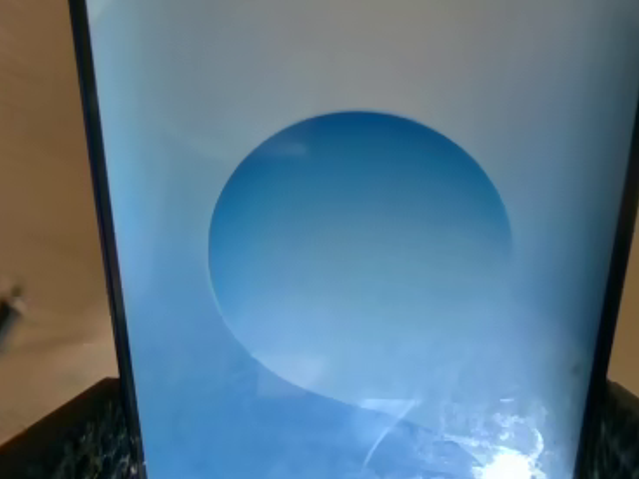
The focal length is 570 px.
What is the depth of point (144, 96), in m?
0.074
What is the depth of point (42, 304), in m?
0.294
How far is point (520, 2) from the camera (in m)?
0.069
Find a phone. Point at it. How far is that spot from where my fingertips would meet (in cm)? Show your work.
Where the fingertips would meet: pixel (359, 412), depth ≈ 9.5 cm
Phone: pixel (370, 65), depth ≈ 7.2 cm
Forward = object depth − fingertip depth = 7.2 − 9.5 = -2.3 cm
Right of the fingertips ≈ 0.2 cm
Down from the fingertips ≈ -5.3 cm
Straight-line distance = √(forward² + right² + down²) = √((-2.3)² + 0.2² + (-5.3)²) = 5.8 cm
